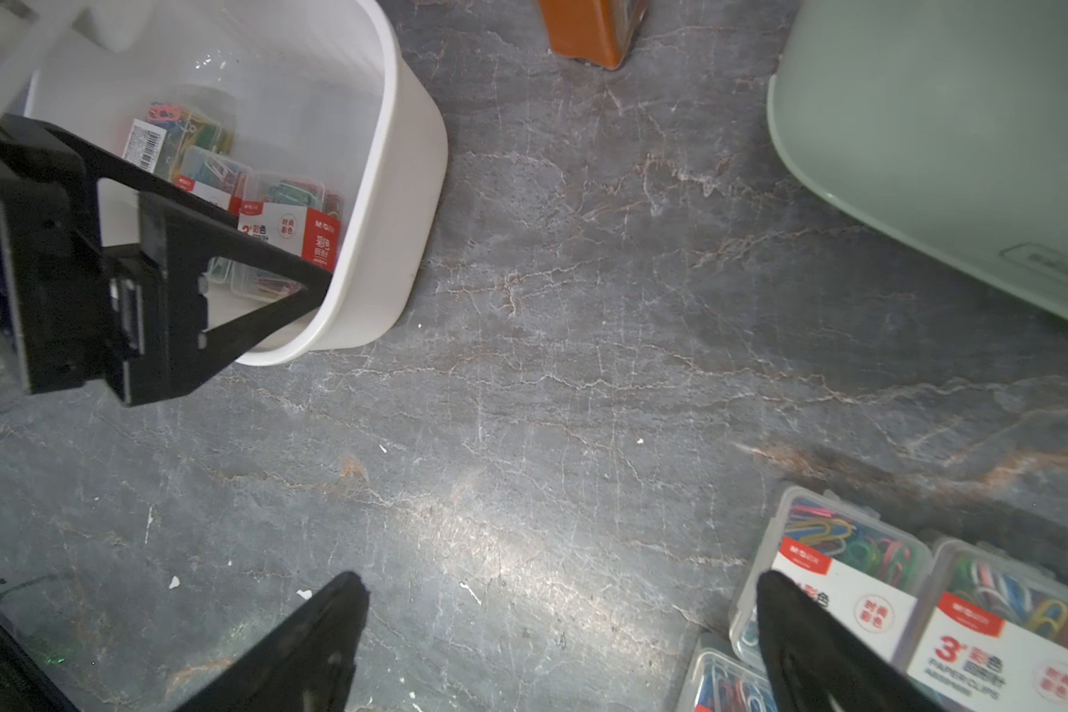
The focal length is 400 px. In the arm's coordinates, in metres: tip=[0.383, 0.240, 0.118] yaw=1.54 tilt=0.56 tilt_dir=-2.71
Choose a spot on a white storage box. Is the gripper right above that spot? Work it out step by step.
White storage box: pixel (336, 113)
Spot straight below the gripper: (622, 473)
Error right in the picture: about -0.176 m
Error up in the picture: about 0.195 m
Picture right, in the arm's axes = (cos(yaw), sin(yaw)) = (cos(1.54), sin(1.54)) = (0.031, 1.000)
Picture up, in the arm's axes = (-sin(yaw), cos(yaw)) = (-1.000, 0.031)
Move = error right * picture right + error up * picture up = -0.176 * (0.031, 1.000) + 0.195 * (-1.000, 0.031) = (-0.200, -0.170) m
New position = tip + move = (0.383, 0.240) + (-0.200, -0.170) = (0.183, 0.070) m
Distance to move = sqrt((-0.200)^2 + (-0.170)^2) = 0.262 m
Lined up (within 0.02 m)? 0.262 >= 0.02, so no
